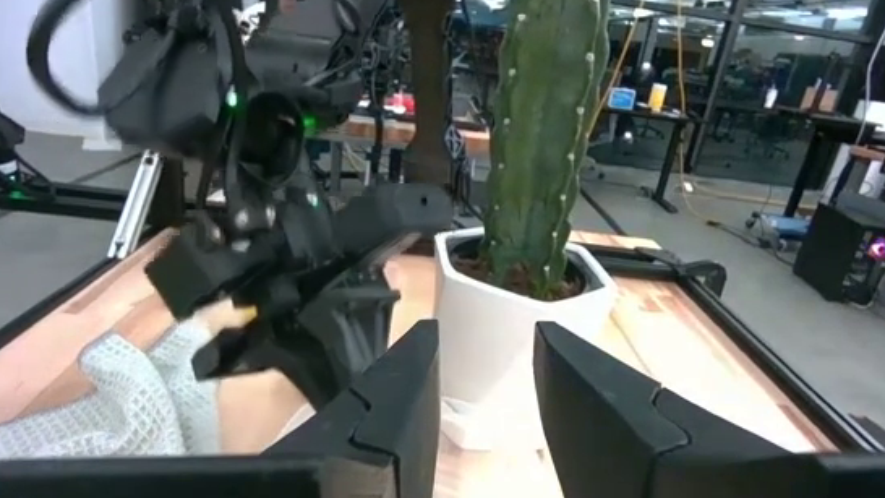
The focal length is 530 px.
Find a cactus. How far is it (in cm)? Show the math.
Location: (555, 51)
Edge pixels: (494, 117), (587, 134)
Size in the image = √((587 − 494)² + (134 − 117)²) = 95 px
Real size ≈ 6.3 cm
Distance from the camera = focal length × real size / size in the image = 530 × 6.3 / 95 = 35.1 cm
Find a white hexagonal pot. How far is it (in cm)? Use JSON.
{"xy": [487, 317], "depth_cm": 36.3}
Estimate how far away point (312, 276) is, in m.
0.270
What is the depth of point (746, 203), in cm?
484.3
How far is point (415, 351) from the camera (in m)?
0.088
